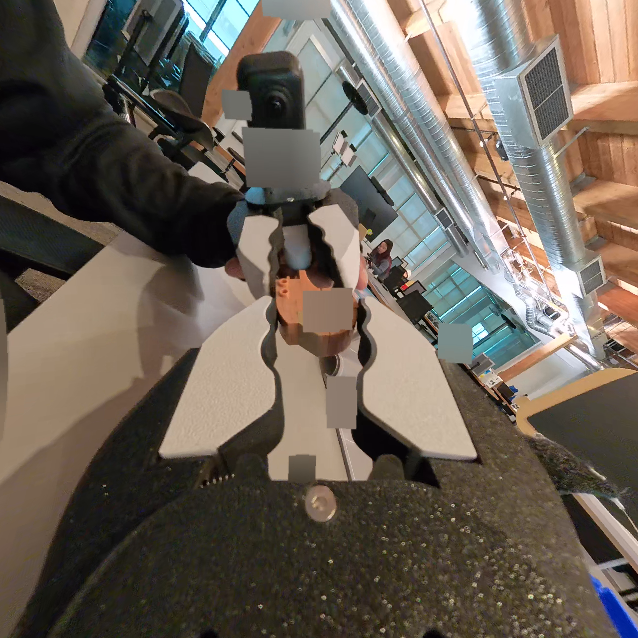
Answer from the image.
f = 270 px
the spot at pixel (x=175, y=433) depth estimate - 0.07 m
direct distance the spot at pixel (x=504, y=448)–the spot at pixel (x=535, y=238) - 6.33 m
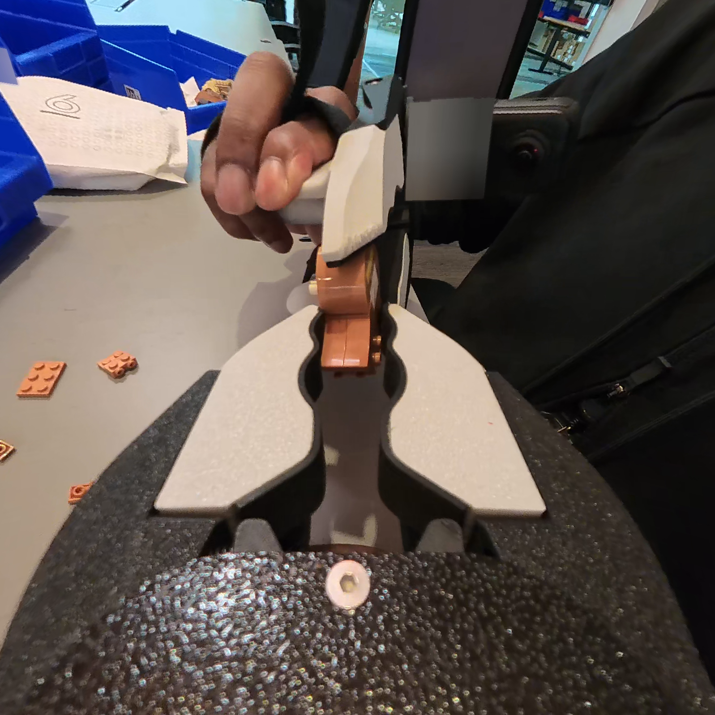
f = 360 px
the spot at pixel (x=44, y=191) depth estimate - 0.29 m
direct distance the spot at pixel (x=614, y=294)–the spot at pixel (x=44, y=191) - 0.45 m
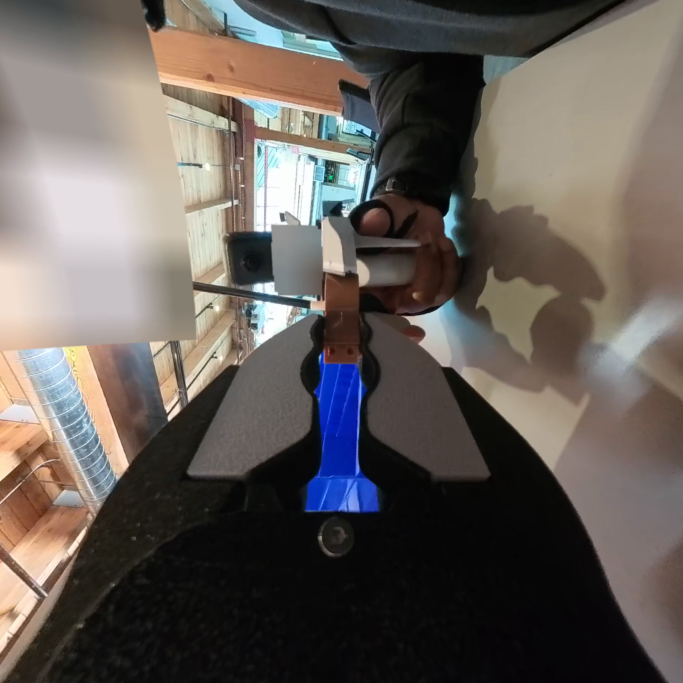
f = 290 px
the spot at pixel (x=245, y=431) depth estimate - 0.07 m
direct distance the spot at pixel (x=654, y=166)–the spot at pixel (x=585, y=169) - 0.03 m
